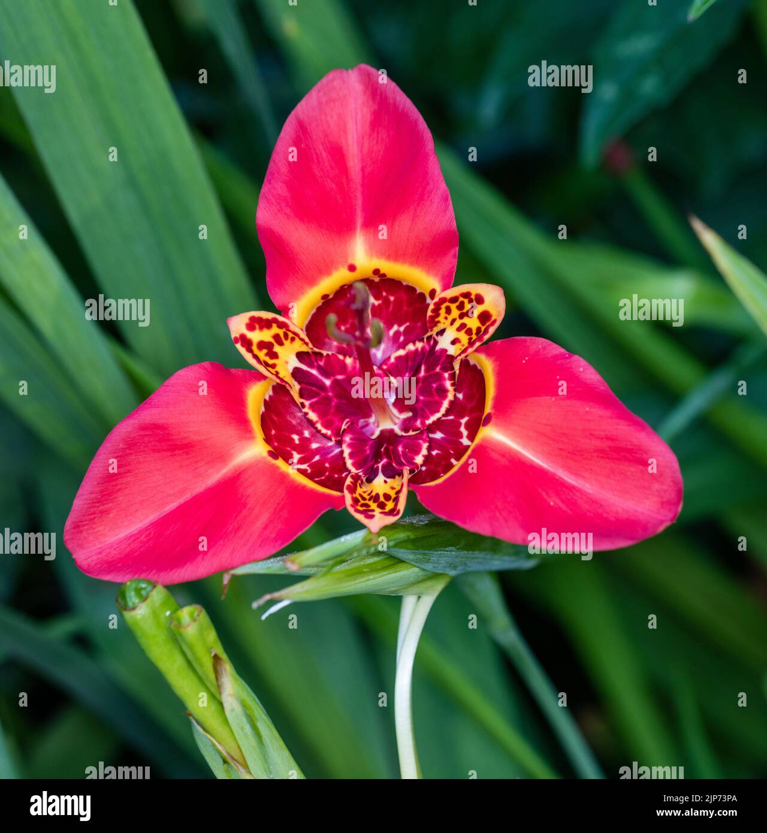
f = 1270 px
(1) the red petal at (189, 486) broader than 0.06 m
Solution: no
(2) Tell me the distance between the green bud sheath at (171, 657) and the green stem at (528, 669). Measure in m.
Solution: 0.086 m
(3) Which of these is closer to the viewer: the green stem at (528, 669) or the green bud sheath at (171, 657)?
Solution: the green bud sheath
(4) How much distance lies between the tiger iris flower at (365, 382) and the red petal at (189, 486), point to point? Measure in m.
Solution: 0.046 m
